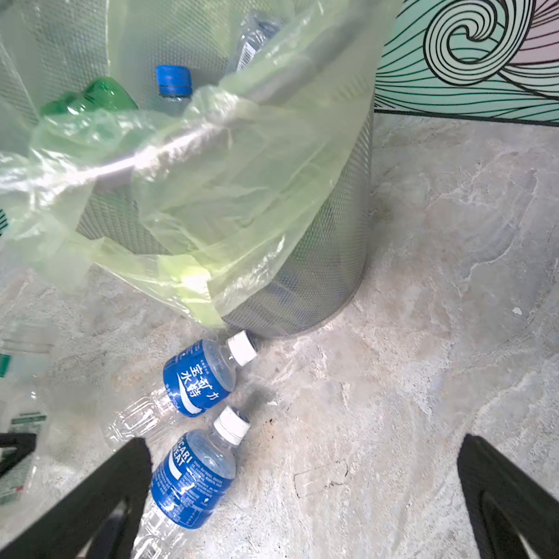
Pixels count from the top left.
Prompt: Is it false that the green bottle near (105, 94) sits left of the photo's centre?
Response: No

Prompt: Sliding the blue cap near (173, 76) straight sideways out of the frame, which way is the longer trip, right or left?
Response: Right

